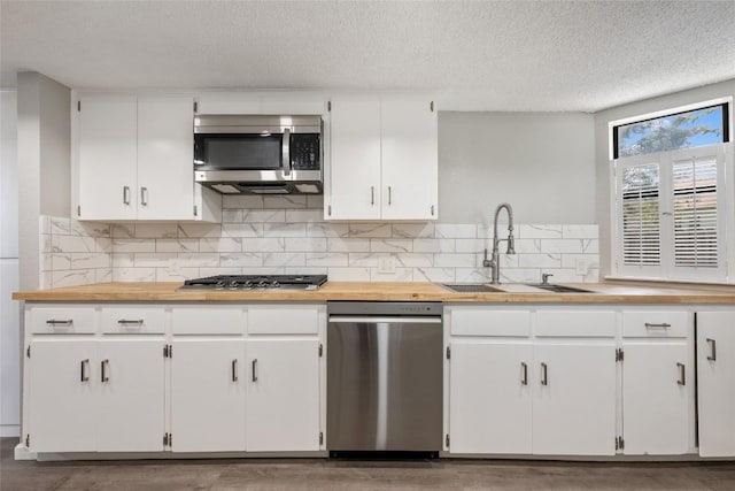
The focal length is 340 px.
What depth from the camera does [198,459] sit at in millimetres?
2035

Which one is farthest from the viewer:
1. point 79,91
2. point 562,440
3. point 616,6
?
point 79,91

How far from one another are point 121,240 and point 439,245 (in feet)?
8.17

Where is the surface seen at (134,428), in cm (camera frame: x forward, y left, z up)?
(197, 133, -104)

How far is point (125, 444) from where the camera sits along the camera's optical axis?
197 centimetres

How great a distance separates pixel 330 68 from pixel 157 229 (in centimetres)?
180

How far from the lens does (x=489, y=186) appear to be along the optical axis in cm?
277

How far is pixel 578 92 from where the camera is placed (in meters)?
2.41

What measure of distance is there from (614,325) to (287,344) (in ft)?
6.17

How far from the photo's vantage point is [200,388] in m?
1.98

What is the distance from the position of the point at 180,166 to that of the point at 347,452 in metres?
2.15

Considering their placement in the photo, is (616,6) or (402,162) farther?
(402,162)

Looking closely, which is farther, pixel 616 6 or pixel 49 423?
pixel 49 423

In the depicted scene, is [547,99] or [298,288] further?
[547,99]

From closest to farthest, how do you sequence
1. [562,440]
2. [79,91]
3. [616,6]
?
[616,6]
[562,440]
[79,91]

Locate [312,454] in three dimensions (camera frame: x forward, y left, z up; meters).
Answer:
(2.04, 0.32, -1.23)

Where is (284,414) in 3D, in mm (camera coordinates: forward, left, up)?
(1981, 479, -971)

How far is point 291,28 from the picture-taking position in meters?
1.74

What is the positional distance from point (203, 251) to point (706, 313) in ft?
10.8

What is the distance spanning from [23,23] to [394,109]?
6.62 ft

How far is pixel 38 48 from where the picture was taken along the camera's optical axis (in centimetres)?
192

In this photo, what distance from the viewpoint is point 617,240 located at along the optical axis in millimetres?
2668

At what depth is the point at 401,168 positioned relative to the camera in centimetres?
238
